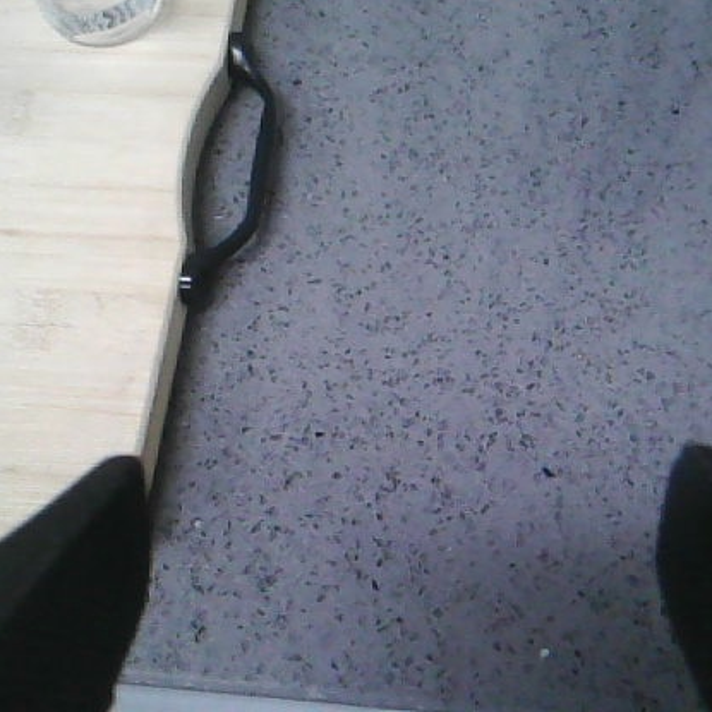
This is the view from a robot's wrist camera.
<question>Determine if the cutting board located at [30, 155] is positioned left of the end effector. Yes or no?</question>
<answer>Yes.</answer>
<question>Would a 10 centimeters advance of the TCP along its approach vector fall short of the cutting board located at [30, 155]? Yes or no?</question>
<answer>Yes.</answer>
